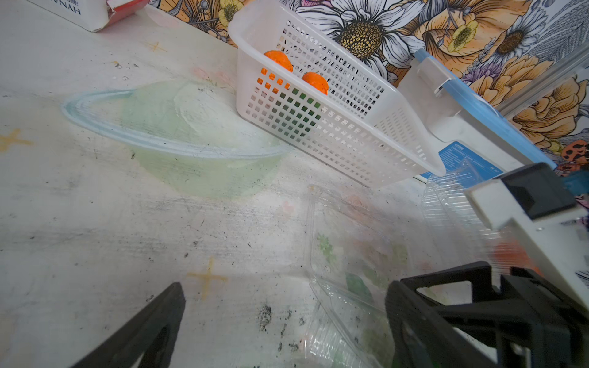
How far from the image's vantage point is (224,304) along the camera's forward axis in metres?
0.168

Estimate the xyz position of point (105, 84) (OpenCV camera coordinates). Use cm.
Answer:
(-20.2, -9.7, 22.9)

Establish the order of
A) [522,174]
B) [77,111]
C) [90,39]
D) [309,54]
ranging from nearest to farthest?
[522,174] → [77,111] → [90,39] → [309,54]

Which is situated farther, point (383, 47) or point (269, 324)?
point (383, 47)

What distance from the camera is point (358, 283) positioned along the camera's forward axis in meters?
0.245

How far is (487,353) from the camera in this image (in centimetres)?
24.7

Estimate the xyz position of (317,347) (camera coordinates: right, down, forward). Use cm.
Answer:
(2.6, 14.1, 18.3)

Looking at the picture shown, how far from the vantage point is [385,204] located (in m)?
0.370

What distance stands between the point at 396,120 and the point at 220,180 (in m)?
0.369

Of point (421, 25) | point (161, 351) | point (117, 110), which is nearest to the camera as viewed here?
point (161, 351)

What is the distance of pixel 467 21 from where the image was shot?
475mm

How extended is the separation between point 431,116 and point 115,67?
0.509 m

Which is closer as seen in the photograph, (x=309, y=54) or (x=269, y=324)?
(x=269, y=324)

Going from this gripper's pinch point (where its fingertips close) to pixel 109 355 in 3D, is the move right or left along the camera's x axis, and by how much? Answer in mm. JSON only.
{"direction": "left", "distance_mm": 51}

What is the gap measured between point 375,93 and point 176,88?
1.299ft

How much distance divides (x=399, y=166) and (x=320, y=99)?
156 mm

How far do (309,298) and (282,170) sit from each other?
151 millimetres

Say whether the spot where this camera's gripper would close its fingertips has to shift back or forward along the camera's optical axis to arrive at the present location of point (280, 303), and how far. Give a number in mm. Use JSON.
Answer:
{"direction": "forward", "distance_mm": 94}

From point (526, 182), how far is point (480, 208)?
3.1 centimetres

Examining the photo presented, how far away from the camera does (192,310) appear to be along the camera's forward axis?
0.156 metres

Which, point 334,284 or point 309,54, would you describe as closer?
point 334,284

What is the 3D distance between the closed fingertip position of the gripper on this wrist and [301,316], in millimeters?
120

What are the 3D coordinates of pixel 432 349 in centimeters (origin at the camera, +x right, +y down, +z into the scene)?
(4.8, 5.3, 6.8)

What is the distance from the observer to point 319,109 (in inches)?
10.03

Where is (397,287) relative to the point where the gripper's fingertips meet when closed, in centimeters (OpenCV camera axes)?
(4.7, -0.6, -0.6)

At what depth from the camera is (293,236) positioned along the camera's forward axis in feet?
0.773

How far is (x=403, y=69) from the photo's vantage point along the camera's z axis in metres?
0.543
